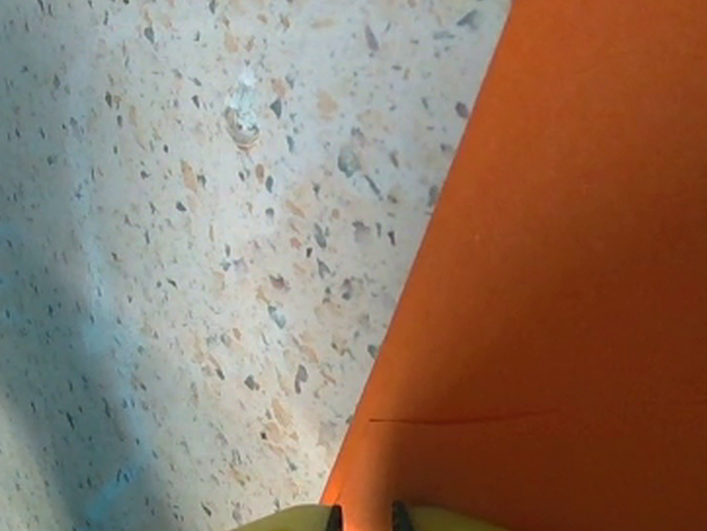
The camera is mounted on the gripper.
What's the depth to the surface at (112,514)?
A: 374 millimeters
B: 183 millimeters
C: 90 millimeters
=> B: 183 millimeters
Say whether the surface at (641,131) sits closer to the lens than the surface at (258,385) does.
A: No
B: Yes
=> B: Yes
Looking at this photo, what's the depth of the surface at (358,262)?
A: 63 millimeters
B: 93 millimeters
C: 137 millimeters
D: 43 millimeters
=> B: 93 millimeters
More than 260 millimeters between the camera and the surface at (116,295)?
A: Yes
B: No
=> B: No
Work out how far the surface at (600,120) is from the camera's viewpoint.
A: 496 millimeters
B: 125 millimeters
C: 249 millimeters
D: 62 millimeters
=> D: 62 millimeters
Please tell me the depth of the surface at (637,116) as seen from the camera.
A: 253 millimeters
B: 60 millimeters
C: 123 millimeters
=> B: 60 millimeters
